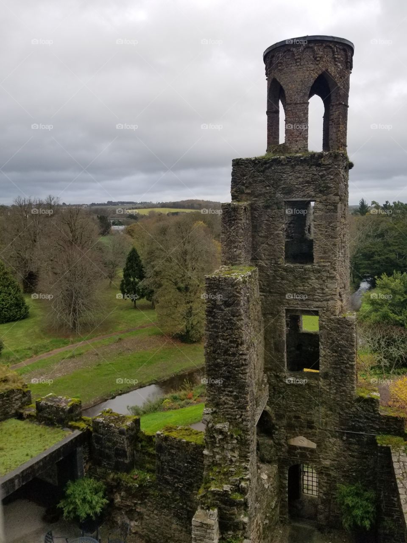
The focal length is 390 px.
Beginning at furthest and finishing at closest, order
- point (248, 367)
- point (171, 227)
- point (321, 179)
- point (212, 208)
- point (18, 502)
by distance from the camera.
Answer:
point (212, 208) > point (171, 227) > point (18, 502) > point (321, 179) > point (248, 367)

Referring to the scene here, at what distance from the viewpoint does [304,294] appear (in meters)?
9.59

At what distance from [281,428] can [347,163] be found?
6830mm

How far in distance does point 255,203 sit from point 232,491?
636 cm

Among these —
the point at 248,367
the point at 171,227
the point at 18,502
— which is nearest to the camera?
the point at 248,367

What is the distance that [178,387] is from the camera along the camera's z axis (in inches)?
892

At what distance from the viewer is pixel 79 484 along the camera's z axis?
1031 cm

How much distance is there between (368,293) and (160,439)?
71.1ft

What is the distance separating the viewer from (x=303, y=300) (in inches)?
378

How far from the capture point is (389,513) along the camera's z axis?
8734 mm

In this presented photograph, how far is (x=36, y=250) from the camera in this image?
37.8 metres

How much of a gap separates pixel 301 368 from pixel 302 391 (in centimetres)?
236

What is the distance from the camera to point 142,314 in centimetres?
3566

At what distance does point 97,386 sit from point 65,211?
67.7 feet

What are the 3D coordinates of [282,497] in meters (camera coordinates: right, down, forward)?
(1.99, 5.72, 9.97)

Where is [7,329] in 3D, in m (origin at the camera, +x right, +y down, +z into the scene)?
(-15.36, 4.53, 30.84)

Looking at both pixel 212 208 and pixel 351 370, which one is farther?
pixel 212 208

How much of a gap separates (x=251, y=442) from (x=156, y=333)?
2305 centimetres

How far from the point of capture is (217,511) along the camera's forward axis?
7566mm

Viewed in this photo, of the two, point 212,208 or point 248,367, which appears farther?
point 212,208

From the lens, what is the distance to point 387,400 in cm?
1705

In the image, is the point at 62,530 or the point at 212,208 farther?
the point at 212,208

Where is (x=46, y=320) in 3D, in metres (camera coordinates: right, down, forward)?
(-12.08, 3.80, 30.28)
